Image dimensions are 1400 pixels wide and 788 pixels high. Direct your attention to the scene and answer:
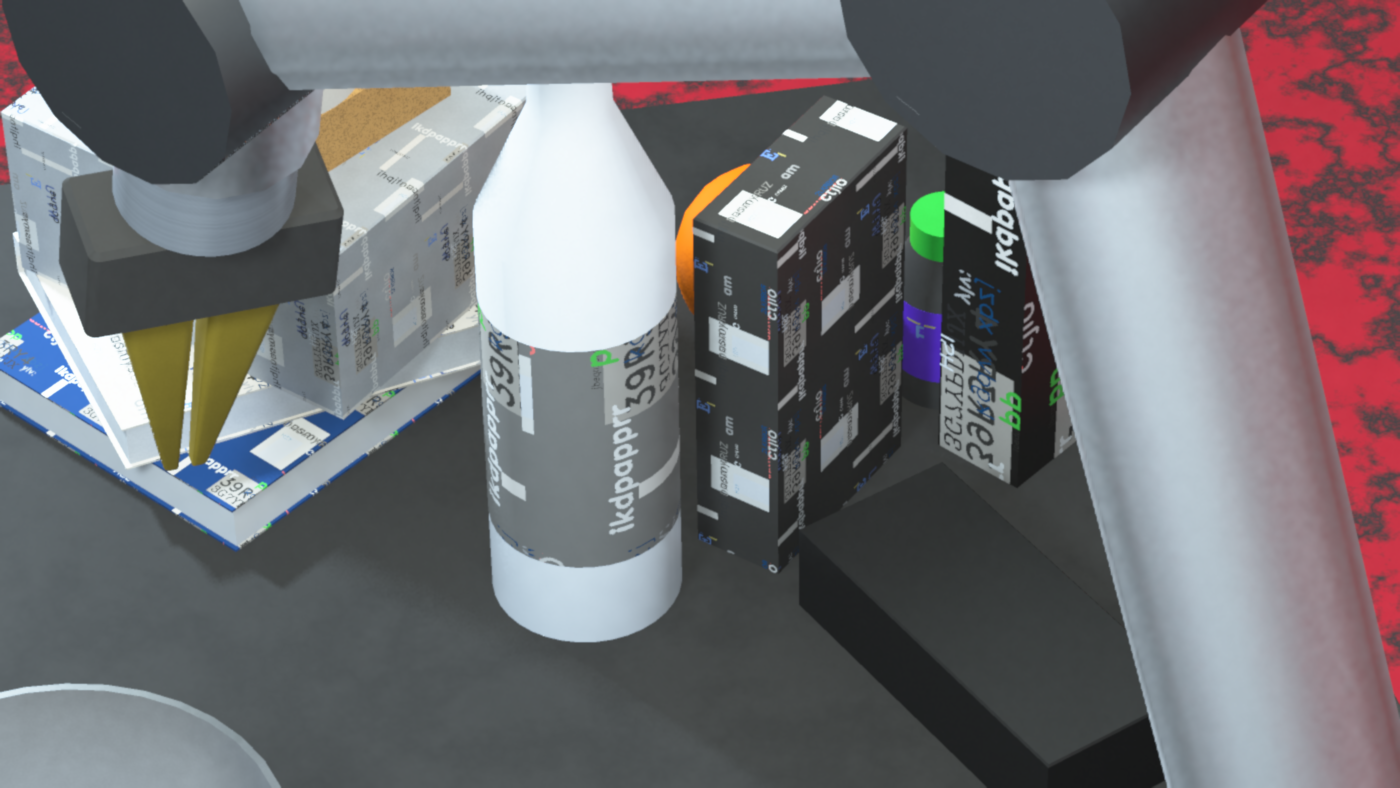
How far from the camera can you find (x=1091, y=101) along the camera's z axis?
138.5 cm

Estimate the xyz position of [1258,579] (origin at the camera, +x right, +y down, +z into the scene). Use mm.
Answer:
(173, 57, 1497)

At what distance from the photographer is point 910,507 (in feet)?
6.254

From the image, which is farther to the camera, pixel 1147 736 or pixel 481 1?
pixel 1147 736

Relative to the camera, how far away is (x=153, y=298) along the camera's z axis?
1753 millimetres

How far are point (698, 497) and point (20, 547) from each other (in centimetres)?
27.5

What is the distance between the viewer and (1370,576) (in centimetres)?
295.7

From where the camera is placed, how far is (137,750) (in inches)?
69.79

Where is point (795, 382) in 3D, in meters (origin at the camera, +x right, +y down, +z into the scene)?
(0.037, -0.004, 1.886)

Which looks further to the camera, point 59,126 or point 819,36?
point 59,126

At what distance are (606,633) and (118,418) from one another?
0.218m

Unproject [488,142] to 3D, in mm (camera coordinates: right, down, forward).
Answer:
(-86, -102, 1959)

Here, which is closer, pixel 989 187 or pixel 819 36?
pixel 819 36

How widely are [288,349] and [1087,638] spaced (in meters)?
0.345

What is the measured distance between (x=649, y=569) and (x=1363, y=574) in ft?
1.410

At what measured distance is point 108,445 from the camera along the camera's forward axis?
1983mm

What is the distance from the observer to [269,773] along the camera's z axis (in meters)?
1.724

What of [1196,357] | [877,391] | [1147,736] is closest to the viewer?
[1196,357]

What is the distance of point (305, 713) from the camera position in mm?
1882

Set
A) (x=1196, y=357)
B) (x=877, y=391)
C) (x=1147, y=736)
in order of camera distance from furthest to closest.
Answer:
(x=877, y=391) > (x=1147, y=736) > (x=1196, y=357)

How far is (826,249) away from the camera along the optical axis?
73.46 inches

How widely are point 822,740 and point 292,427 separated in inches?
10.56

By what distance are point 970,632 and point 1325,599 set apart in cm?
35.3
